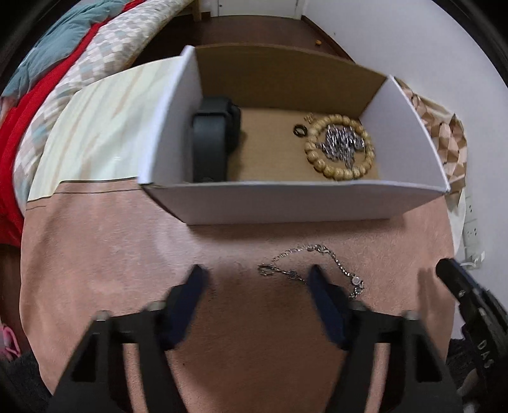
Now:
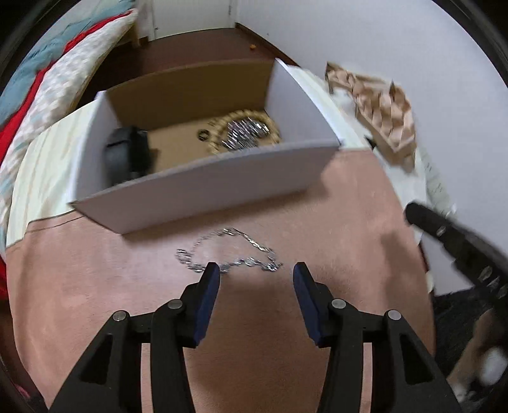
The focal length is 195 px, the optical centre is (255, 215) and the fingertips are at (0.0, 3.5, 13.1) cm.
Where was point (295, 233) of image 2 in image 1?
[375, 261]
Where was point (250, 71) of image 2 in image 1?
[358, 77]
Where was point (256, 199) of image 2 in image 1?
[350, 219]
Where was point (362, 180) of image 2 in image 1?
[431, 219]
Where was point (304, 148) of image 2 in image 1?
[412, 187]
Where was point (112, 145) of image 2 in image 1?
[203, 115]
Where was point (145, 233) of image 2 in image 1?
[219, 230]
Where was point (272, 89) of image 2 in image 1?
[376, 104]
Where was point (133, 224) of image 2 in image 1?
[208, 219]
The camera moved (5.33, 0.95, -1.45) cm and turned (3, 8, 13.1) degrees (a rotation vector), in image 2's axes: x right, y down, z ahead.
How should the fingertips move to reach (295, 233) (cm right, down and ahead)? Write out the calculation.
In image 1: (375, 261)
Lens distortion: too large to triangulate
Estimated depth ≈ 16.4 cm
Right of the camera = (x − centre x) × depth ÷ focal length = (295 − 255) × 16.4 ÷ 195 = 3.4 cm
Down from the camera = (y − centre y) × depth ÷ focal length = (233 − 215) × 16.4 ÷ 195 = 1.5 cm
From the fingertips = (right, down, depth) − fingertips = (3.4, 1.5, 16.4) − (0.0, 3.5, 13.1) = (3.4, -2.0, 3.3) cm
Between the fingers? no
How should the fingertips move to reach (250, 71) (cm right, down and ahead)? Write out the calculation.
In image 1: (358, 77)
Lens distortion: too large to triangulate
Estimated depth ≈ 15.7 cm
Right of the camera ≈ -0.5 cm
Down from the camera ≈ -14.4 cm
From the fingertips = (right, down, depth) − fingertips = (-0.5, -14.4, 15.7) − (0.0, 3.5, 13.1) = (-0.5, -17.9, 2.6) cm
Between the fingers? no
